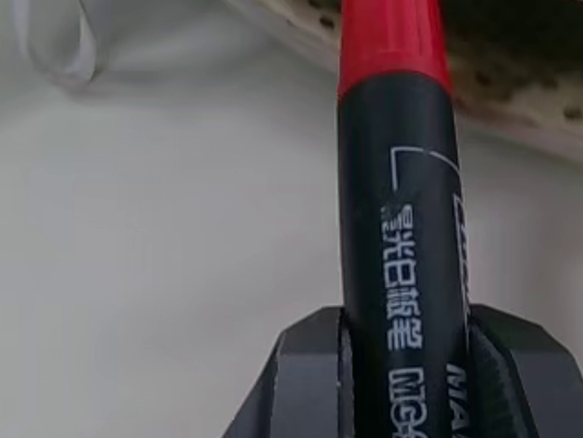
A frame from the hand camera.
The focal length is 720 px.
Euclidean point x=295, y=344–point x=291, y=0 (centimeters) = 10.0
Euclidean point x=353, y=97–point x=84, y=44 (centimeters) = 13.9
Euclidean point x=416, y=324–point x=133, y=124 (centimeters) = 13.1
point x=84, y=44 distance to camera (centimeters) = 21.9
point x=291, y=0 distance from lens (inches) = 6.3
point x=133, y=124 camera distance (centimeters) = 19.5
